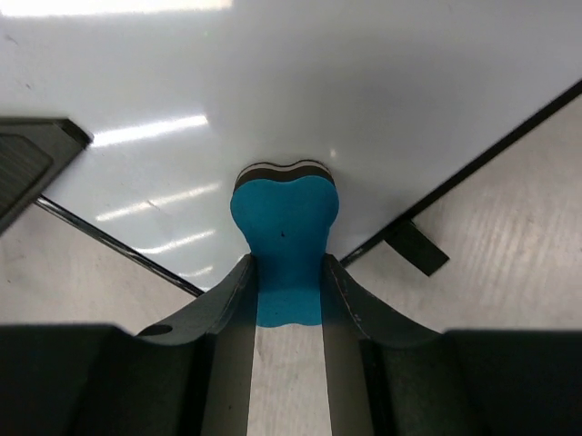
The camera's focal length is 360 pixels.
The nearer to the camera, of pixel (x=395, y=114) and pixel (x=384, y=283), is pixel (x=395, y=114).
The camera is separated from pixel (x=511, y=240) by 16.7 cm.
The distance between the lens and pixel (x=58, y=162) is 13.7 cm.
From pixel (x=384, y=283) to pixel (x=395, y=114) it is 9.0 cm.
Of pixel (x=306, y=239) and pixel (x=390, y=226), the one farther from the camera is pixel (x=390, y=226).
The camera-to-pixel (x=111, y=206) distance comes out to 16.2 cm.
